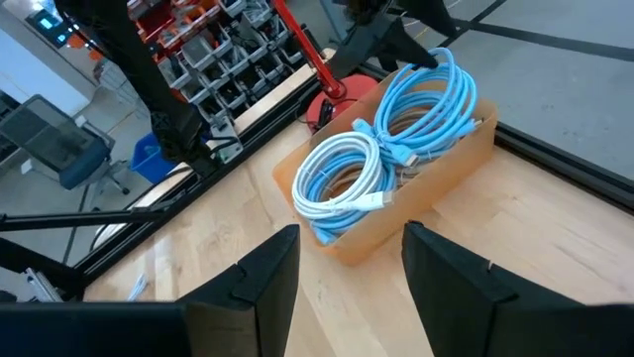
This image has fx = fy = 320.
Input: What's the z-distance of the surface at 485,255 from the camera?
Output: around 32.4 cm
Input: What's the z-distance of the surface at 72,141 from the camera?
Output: around 307.7 cm
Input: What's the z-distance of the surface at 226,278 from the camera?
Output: around 6.7 cm
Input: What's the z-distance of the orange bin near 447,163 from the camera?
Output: around 36.4 cm
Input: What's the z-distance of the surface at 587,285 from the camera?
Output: around 26.9 cm
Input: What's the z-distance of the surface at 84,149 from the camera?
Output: around 313.7 cm
